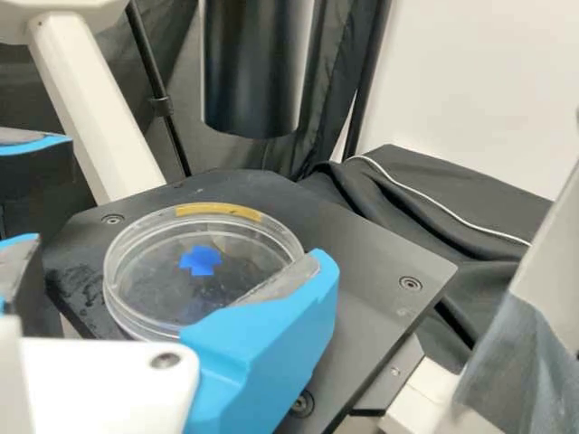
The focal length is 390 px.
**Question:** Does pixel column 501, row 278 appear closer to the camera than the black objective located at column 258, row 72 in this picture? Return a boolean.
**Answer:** False

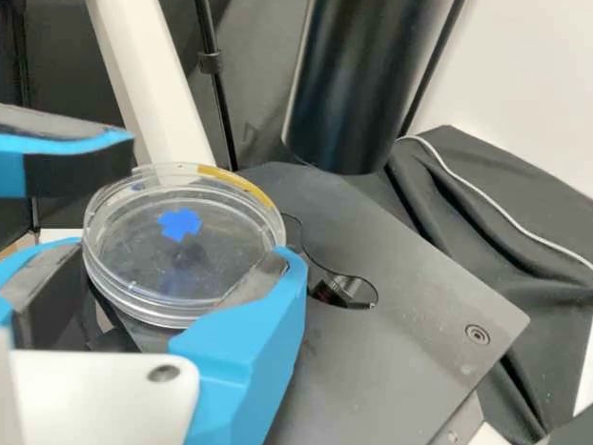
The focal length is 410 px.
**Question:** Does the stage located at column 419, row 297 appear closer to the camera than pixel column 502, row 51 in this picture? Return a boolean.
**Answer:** True

